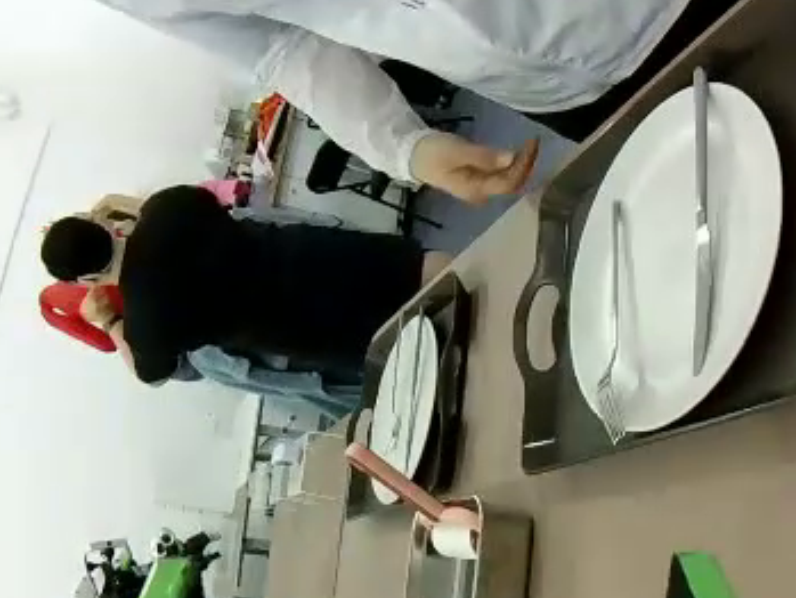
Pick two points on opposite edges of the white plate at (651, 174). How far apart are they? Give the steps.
True span ≈ 24.7 cm
Edges: (625, 411), (733, 86)
Apparent span = √((733 − 625)² + (411 − 86)²) = 342 px
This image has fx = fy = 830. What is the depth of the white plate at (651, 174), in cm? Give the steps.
Distance from the camera = focal length × true span ÷ apparent span = 830 × 24.7 ÷ 342 = 59.9 cm
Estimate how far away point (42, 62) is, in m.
4.432
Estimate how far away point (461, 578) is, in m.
0.835
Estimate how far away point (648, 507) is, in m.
0.570
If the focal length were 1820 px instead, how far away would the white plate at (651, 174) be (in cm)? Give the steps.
Distance from the camera = focal length × true span ÷ apparent span = 1820 × 24.7 ÷ 342 = 131.4 cm
